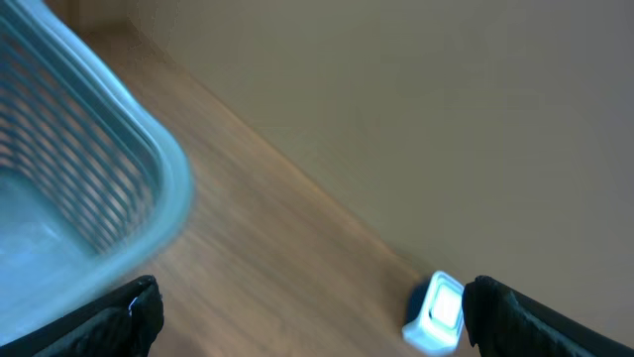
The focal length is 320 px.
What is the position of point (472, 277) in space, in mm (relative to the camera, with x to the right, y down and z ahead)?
(315, 200, 653)

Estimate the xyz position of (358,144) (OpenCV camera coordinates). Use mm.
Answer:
(75, -65, 600)

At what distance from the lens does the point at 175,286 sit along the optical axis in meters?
0.460

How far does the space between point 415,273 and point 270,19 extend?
0.589m

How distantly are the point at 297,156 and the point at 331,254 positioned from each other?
0.706 ft

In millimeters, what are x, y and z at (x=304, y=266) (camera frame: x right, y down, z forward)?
(-24, 158, 585)

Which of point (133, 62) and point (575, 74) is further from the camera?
point (133, 62)

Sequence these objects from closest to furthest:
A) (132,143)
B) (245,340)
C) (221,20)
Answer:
(132,143) → (245,340) → (221,20)

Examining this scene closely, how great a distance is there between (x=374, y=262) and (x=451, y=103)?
0.354 meters

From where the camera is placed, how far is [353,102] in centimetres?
55.7

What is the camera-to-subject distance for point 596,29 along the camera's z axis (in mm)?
369

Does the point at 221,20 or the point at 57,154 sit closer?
the point at 57,154

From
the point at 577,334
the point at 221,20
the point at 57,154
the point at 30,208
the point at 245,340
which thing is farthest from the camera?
the point at 221,20

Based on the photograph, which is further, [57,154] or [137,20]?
[137,20]

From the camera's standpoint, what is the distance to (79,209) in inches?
14.08

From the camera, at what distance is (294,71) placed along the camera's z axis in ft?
1.885

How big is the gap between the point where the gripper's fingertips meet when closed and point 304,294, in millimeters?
488

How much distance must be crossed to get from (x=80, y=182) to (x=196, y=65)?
418 mm

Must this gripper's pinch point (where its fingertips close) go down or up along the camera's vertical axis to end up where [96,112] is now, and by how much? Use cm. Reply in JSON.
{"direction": "up", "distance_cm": 8.8}

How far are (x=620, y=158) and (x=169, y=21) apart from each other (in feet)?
2.583

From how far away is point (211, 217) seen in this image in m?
0.547

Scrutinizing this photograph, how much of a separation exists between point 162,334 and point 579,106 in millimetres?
622

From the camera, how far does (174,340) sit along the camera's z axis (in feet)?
1.386

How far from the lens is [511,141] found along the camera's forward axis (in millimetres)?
475

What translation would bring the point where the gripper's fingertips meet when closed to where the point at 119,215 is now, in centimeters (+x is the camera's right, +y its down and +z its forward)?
(-19.5, 0.2, 21.9)

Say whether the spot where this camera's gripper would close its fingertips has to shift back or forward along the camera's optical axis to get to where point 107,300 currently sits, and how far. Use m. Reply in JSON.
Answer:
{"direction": "back", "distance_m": 0.021}

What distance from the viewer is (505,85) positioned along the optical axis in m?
0.439
